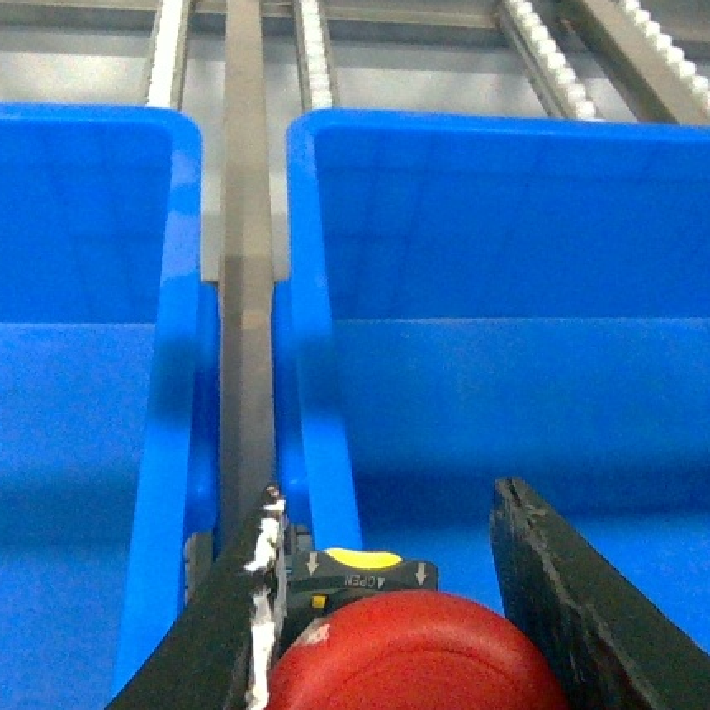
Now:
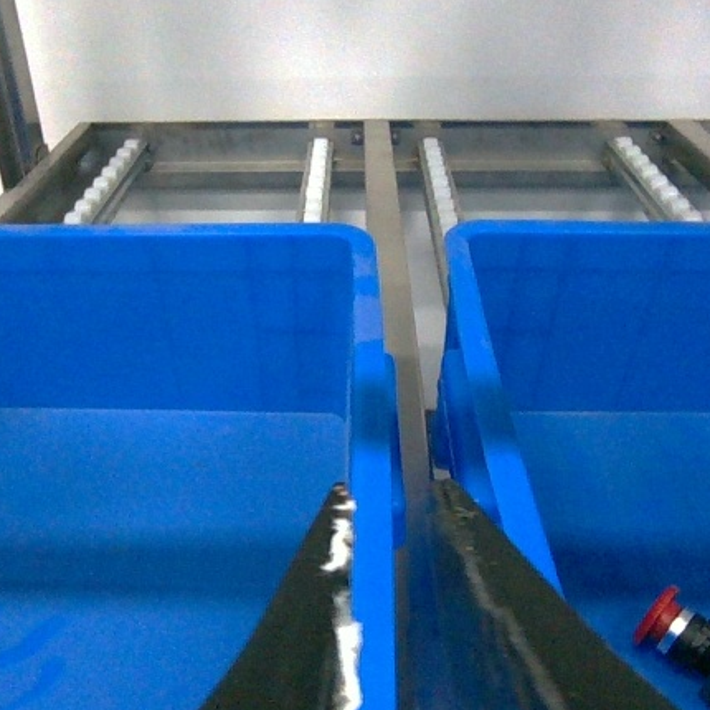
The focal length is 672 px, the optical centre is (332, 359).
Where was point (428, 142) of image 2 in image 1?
out of view
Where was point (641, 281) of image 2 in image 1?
[509, 185]
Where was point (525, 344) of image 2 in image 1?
[383, 251]
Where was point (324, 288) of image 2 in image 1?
[144, 187]
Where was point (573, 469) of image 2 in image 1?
[429, 384]
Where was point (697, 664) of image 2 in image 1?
hidden
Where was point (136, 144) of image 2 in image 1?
out of view
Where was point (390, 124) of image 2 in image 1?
out of view
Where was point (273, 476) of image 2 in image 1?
[99, 402]
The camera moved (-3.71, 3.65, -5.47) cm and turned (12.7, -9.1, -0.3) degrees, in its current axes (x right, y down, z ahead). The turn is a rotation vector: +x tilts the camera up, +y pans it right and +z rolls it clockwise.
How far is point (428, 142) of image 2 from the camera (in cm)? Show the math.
In image 1: out of view, so can't triangulate
Depth ≈ 100.4 cm
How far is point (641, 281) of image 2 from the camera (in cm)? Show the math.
In image 1: (509, 185)
Lens distortion: small
With the camera's turn undone = (509, 185) rotated by (-12.7, 9.1, 0.3) degrees = (622, 334)
Parallax in y = 334 - 281 = 53 px
Pixels from centre = 334 - 359 = -25 px
Depth = (focal length * move down - pixels from centre * move ahead) / parallax = (672 * 3.65 - (-25) * (-5.47)) / 53 = (2452.8 - 136.75) / 53 = 2316.05 / 53 = 43.7 cm
